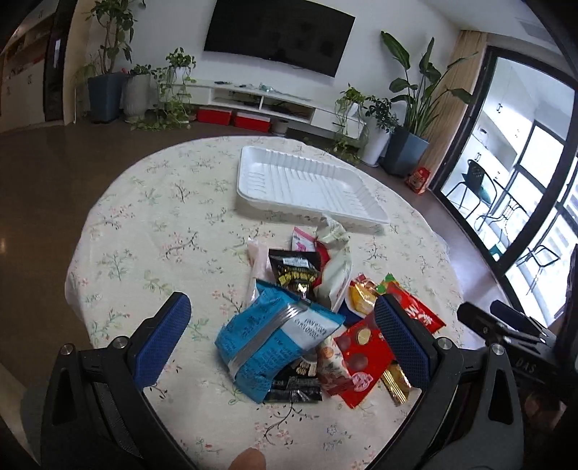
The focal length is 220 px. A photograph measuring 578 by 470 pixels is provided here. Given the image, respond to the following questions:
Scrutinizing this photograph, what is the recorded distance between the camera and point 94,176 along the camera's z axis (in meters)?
0.999

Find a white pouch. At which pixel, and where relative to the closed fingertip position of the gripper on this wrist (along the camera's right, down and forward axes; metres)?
(338,268), offset (0.057, 0.002, 0.088)

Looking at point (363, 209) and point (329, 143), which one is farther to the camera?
point (329, 143)

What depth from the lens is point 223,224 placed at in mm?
292

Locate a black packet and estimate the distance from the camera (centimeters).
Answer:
(294, 271), 21.2 centimeters

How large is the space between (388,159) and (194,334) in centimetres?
255.7

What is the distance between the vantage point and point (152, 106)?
1.691 meters

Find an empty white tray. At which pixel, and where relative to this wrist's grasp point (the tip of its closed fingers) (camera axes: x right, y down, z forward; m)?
(307, 188), offset (0.050, -0.118, 0.292)

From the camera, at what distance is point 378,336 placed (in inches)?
6.23

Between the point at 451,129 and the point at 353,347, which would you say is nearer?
the point at 353,347

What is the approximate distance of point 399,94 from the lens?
74.33 inches

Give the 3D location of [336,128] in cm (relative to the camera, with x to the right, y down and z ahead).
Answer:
(52.9, -99.7, 193.4)

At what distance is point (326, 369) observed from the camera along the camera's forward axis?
14.9 centimetres

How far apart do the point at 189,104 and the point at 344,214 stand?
2.016m

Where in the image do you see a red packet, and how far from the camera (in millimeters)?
[361, 358], 155 millimeters

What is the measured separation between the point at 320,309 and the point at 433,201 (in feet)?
8.926

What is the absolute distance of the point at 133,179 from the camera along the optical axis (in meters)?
0.309

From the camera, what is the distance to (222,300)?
21.0cm

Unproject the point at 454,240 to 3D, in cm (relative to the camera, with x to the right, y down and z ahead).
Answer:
(167.0, 8.3, 167.2)

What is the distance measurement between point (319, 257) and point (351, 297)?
0.059m

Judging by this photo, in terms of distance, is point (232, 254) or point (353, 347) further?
point (232, 254)

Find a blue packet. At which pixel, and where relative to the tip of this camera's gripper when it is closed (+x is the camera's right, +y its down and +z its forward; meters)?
(275,336), offset (-0.004, 0.039, 0.015)
